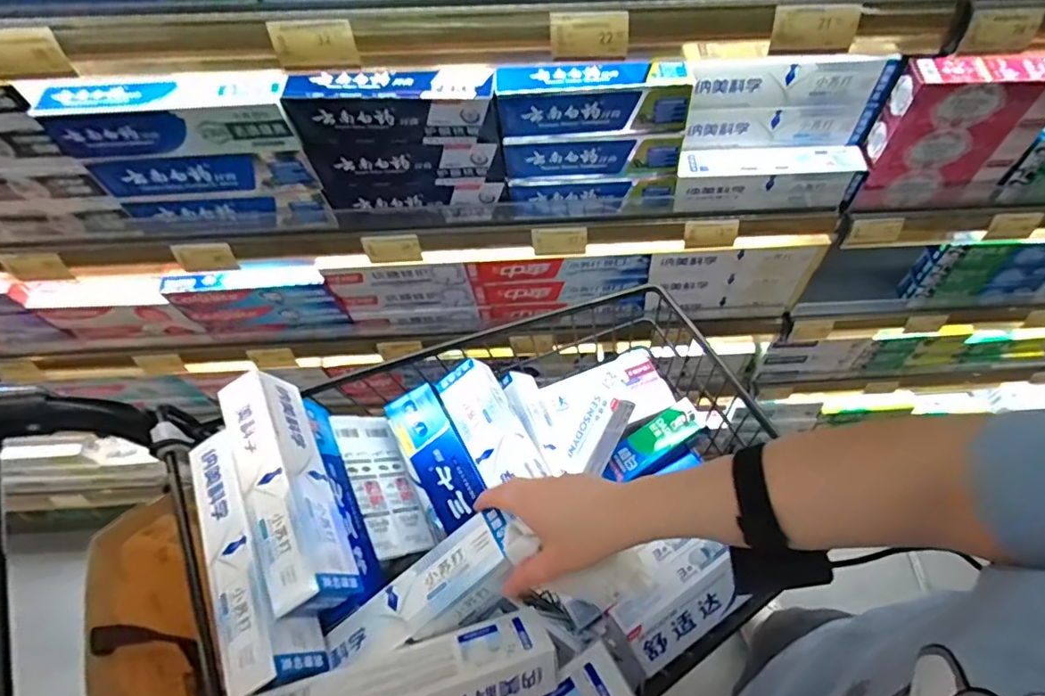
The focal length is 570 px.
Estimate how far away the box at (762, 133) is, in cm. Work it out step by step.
Endpoints: (684, 133), (859, 123)
True span ≈ 20.3 cm
Span in the image = sqrt((859 - 684)^2 + (133 - 123)^2) = 175 px
Distance = focal length * true span / span in the image = 570 * 20.3 / 175 = 66.1 cm
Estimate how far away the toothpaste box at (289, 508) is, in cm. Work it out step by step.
Endpoints: (256, 369), (317, 611)
True span ≈ 22.2 cm
Span in the image = sqrt((317 - 256)^2 + (611 - 369)^2) = 250 px
Distance = focal length * true span / span in the image = 570 * 22.2 / 250 = 50.6 cm
